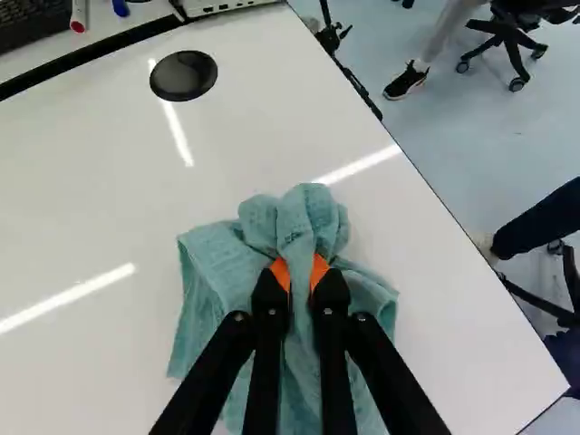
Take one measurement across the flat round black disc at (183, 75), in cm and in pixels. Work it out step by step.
True span ≈ 8.8 cm
Edge pixels: (150, 79), (216, 72)
Apparent span = √((216 − 150)² + (79 − 72)²) = 66 px
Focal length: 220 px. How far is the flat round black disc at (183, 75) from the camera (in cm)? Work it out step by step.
Depth = focal length × true span ÷ apparent span = 220 × 8.8 ÷ 66 = 29.3 cm
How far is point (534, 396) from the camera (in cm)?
18.2
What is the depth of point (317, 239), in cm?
15.3
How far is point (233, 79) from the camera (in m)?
0.283
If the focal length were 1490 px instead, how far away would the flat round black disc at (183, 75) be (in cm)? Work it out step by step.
Depth = focal length × true span ÷ apparent span = 1490 × 8.8 ÷ 66 = 198.7 cm
